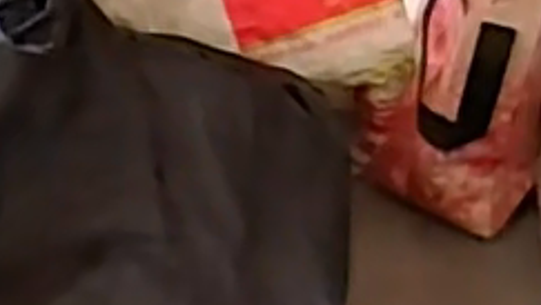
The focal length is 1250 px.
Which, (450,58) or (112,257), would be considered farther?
(450,58)

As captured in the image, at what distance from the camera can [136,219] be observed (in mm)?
748

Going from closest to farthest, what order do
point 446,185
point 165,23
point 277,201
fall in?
1. point 277,201
2. point 165,23
3. point 446,185

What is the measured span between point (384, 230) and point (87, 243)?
0.472m

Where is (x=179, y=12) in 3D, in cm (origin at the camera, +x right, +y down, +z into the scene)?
(-6.9, -10.6, 94.3)

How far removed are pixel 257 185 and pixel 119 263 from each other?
14.5 cm

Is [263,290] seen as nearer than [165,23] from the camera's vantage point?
Yes

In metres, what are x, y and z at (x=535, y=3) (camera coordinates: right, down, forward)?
(0.186, -0.105, 0.894)

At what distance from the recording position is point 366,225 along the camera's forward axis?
1.119m

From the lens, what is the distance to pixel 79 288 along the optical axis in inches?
26.41

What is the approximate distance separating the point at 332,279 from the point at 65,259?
18.8 cm

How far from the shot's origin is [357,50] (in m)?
0.961

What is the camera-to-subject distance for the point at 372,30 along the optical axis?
95.1cm

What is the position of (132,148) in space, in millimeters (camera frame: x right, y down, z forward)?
(-85, -3, 768)

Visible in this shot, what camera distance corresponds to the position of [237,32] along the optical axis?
0.950 m

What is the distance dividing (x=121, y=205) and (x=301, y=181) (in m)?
0.135

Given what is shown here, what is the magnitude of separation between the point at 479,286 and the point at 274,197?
324 mm

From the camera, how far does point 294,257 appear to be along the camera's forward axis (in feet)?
2.572

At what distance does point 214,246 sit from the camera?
0.757 meters

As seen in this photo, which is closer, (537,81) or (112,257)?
(112,257)

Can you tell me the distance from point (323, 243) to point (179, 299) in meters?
0.156

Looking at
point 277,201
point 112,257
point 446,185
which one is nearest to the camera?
point 112,257

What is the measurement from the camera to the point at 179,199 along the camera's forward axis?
759 mm
